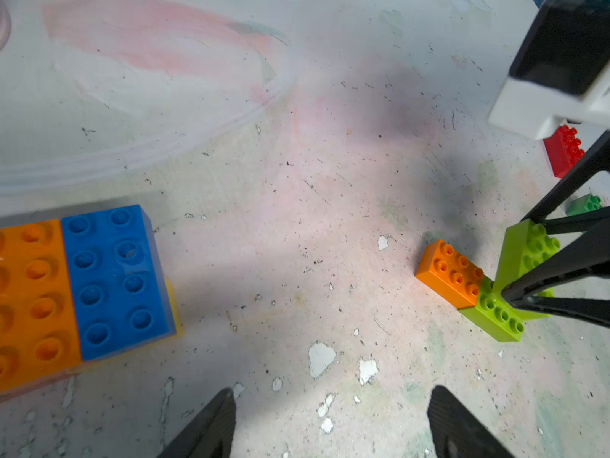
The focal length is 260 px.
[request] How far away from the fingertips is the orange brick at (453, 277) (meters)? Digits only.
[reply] 0.144
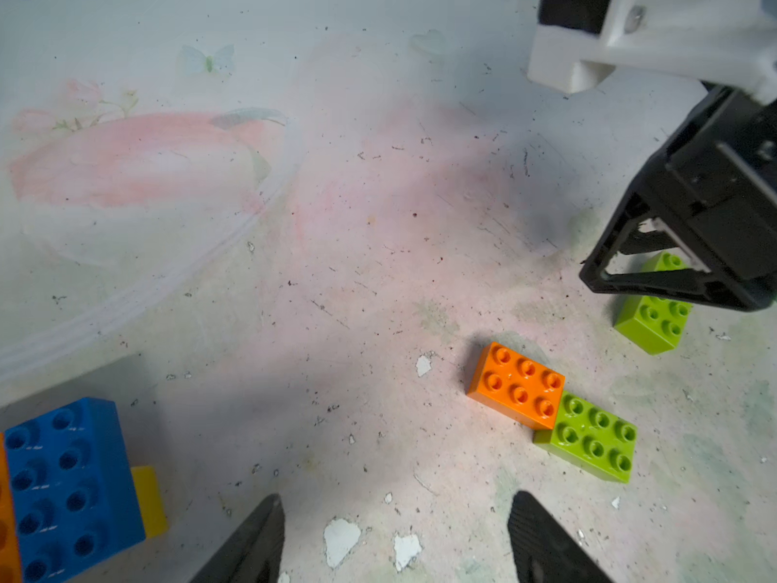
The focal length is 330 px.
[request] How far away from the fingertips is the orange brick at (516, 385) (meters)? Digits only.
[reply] 0.116
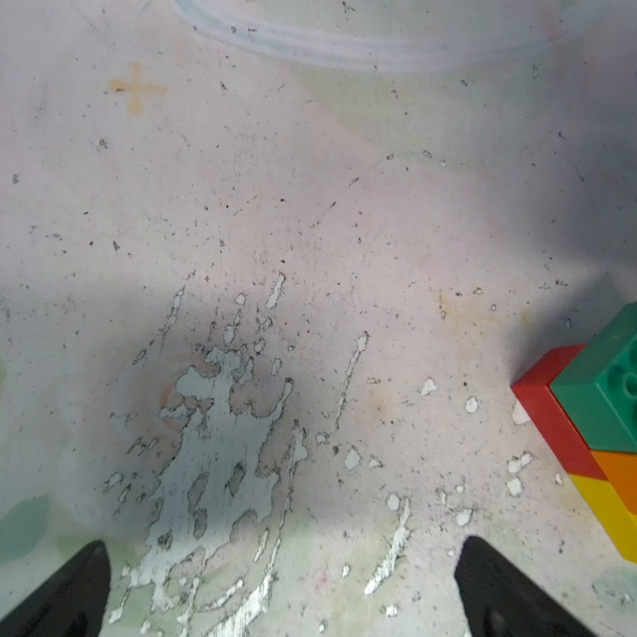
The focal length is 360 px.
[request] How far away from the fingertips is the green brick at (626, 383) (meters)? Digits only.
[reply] 0.141
